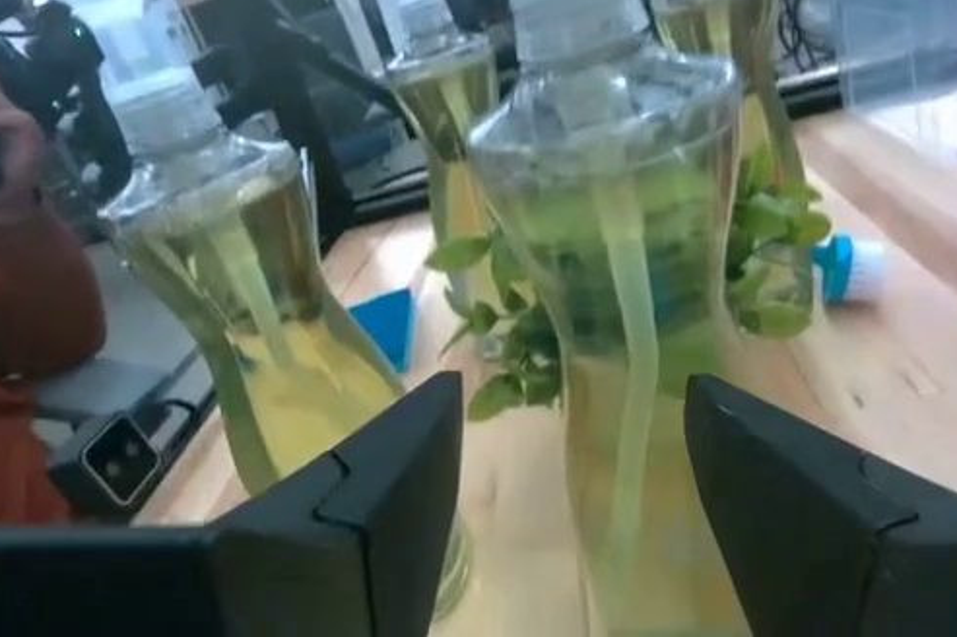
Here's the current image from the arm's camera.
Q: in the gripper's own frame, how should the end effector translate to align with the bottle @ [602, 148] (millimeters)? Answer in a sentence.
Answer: The alignment correction needed for the bottle @ [602, 148] in the gripper frame is 6 millimetres right and 38 millimetres up.
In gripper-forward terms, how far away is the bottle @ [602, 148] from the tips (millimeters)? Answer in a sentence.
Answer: Ignoring sideways offset, the bottle @ [602, 148] is ahead of the fingertips along the gripper's axis by 29 millimetres.
